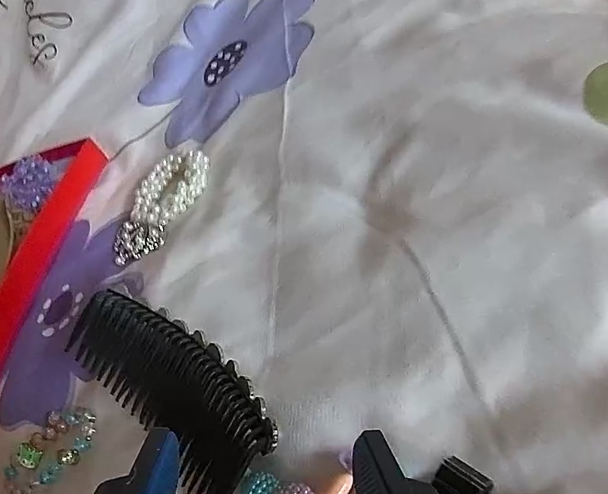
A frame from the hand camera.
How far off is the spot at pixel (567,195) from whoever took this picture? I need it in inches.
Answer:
6.3 inches
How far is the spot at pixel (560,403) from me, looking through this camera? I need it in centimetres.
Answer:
12.0 centimetres
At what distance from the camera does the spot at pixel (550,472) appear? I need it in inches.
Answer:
4.2 inches
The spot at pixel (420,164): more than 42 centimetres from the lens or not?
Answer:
no
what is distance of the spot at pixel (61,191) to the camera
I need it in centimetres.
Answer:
30.9 centimetres
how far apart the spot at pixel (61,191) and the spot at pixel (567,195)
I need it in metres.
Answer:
0.316 metres
